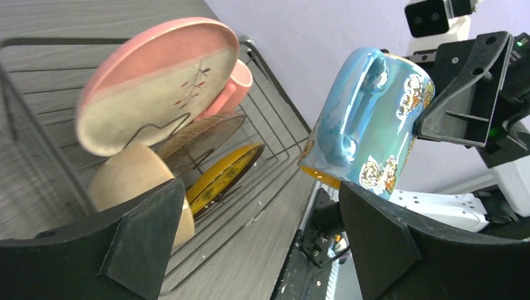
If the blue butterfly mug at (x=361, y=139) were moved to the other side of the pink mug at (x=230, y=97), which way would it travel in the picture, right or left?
left
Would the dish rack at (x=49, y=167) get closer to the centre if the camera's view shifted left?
yes
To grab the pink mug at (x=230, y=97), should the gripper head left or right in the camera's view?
left
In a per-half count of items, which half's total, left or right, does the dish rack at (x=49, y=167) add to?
left
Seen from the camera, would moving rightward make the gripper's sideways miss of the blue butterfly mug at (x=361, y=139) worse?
no
